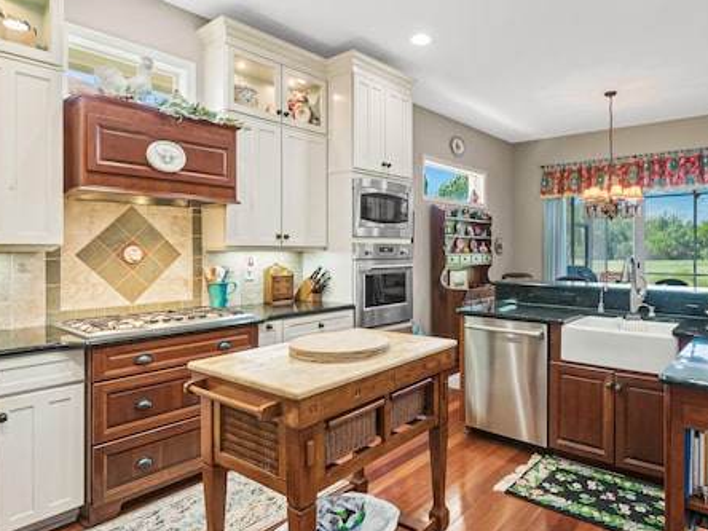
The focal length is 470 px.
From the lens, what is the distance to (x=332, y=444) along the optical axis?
156 cm

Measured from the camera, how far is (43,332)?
2580 mm

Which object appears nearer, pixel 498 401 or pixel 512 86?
pixel 498 401

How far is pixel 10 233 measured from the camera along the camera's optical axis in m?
2.45

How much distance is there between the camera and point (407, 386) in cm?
185

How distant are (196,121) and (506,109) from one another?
356 cm

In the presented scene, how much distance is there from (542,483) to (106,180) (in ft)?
9.46

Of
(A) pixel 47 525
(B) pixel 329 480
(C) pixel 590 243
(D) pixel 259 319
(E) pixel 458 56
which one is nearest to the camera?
(B) pixel 329 480

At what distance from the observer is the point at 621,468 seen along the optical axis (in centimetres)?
253

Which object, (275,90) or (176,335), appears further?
(275,90)

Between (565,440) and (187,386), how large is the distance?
2266 mm

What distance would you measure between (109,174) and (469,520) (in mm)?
2552

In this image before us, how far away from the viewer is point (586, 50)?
11.6ft

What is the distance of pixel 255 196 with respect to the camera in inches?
133

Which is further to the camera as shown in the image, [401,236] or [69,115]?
[401,236]

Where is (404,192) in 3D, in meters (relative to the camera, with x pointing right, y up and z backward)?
(0.45, 0.63, -4.03)

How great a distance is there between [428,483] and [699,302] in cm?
197

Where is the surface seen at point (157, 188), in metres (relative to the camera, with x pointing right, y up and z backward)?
(-1.09, 0.43, -2.81)

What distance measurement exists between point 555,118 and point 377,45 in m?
2.87

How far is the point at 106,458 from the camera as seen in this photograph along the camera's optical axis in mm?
2428

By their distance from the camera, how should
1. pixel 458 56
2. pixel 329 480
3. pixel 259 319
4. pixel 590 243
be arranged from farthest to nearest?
pixel 590 243
pixel 458 56
pixel 259 319
pixel 329 480

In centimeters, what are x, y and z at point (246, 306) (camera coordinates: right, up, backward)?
(-76, -30, -356)

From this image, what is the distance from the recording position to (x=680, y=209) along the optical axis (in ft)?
17.7
